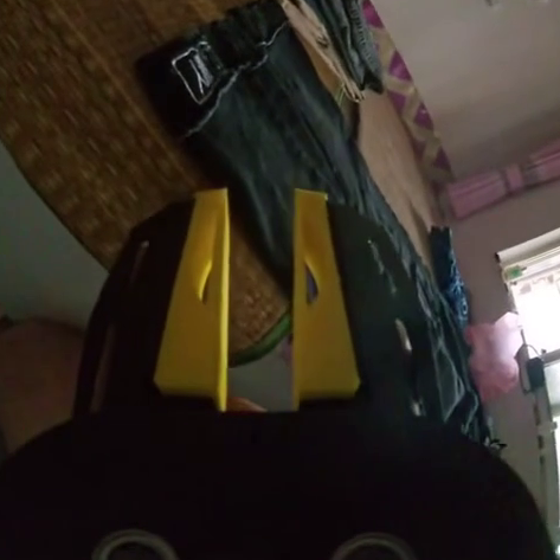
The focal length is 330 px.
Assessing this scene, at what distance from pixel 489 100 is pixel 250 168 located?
2.777 m

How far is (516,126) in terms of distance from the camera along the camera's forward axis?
85.38 inches

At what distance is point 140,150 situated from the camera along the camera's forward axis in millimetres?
183

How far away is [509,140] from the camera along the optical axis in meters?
2.276

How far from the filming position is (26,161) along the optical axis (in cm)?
15.3

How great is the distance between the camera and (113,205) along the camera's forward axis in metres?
0.186

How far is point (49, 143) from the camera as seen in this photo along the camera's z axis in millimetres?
154

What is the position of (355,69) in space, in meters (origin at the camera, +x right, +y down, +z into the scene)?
(0.186, -0.482, 0.670)

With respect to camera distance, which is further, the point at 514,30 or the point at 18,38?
the point at 514,30

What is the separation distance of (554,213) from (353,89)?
2263 mm

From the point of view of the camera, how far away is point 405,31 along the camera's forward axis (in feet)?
6.016

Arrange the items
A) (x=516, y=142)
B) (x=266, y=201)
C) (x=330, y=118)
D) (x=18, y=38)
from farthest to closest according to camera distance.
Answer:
(x=516, y=142)
(x=330, y=118)
(x=266, y=201)
(x=18, y=38)

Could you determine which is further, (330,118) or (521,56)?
(521,56)

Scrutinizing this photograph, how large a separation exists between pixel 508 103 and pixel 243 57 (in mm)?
2801

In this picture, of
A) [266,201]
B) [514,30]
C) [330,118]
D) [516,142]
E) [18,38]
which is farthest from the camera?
[516,142]

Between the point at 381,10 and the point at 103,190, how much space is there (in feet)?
8.228

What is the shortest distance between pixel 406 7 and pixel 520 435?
110.20 inches

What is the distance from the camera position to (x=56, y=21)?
13.1 cm

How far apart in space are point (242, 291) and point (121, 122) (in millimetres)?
144

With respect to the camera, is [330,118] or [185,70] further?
[330,118]

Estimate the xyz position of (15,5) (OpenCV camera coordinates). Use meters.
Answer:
(-0.159, -0.147, 0.112)

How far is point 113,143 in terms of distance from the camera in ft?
0.566

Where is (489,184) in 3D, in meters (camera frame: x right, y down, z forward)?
(1.672, -0.662, 2.297)
